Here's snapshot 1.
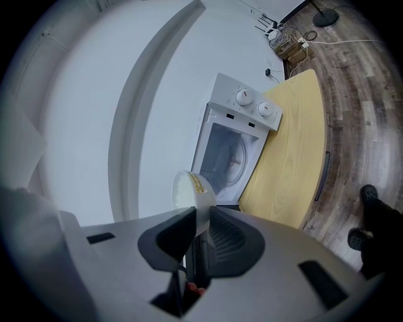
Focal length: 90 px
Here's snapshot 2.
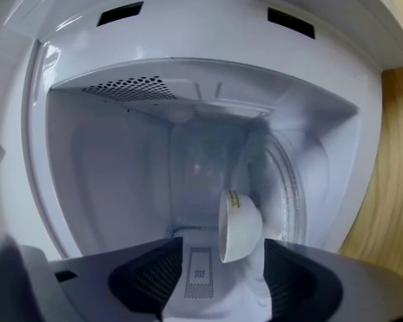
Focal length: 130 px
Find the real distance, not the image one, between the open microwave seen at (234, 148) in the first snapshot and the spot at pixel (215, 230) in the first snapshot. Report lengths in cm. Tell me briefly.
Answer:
Somewhere around 42.0cm.
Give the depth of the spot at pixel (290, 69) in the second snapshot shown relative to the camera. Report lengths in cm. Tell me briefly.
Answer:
Maybe 4.2cm.
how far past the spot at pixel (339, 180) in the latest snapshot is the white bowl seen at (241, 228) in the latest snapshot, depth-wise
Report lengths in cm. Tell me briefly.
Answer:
The gap is 7.1cm.
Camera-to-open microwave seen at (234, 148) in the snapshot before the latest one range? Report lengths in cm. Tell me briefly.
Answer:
It's about 46.0cm away.
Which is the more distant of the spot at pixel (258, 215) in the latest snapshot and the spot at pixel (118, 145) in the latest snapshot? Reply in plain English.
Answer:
The spot at pixel (118, 145) in the latest snapshot, I'd say.
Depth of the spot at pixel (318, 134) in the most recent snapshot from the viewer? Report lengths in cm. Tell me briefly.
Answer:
8.1cm, roughly.
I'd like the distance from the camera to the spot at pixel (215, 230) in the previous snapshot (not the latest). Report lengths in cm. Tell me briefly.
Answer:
The depth is 9.1cm.
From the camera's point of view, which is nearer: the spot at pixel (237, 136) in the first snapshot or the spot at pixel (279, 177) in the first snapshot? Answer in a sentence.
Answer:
Pretty sure it's the spot at pixel (279, 177) in the first snapshot.
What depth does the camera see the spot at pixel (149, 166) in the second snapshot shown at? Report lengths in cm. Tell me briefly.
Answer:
Roughly 27.2cm.
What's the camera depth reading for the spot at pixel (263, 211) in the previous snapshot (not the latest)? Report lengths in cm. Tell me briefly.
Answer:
It's 27.5cm away.
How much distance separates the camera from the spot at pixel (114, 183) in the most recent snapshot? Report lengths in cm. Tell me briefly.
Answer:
Roughly 16.7cm.
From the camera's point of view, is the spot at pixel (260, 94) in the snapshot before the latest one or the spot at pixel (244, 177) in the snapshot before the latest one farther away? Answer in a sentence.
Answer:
The spot at pixel (244, 177) in the snapshot before the latest one is farther.
